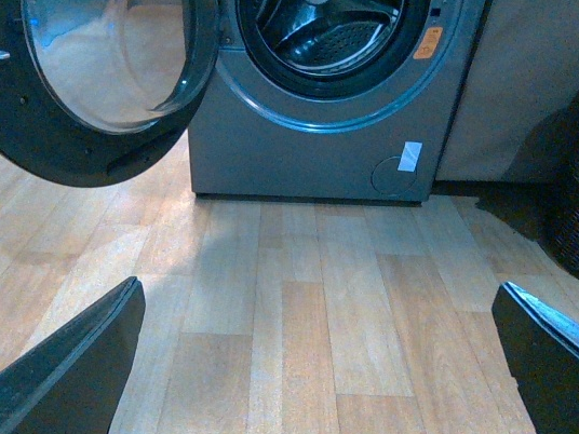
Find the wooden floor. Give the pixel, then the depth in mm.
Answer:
(298, 357), 742 mm

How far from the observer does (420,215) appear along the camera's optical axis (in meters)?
1.130

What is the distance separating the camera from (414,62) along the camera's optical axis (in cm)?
88.5

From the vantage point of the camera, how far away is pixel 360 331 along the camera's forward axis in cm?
80.4

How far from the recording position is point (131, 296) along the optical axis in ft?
0.304

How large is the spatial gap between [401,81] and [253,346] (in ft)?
2.007

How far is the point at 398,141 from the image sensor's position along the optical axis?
99.3 cm

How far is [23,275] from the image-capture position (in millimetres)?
845

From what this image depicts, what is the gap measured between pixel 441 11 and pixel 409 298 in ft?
1.860

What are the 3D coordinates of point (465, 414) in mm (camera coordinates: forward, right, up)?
(675, 272, -306)

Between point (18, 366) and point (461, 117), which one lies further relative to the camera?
point (461, 117)

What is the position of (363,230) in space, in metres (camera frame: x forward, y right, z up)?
(1.064, 0.181, -0.033)

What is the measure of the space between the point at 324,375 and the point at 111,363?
679mm

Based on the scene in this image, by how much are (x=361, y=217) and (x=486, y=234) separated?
0.320 meters

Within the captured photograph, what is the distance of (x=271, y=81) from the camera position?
2.989 feet

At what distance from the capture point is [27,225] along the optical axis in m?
0.968

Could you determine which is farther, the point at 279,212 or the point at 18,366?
the point at 279,212
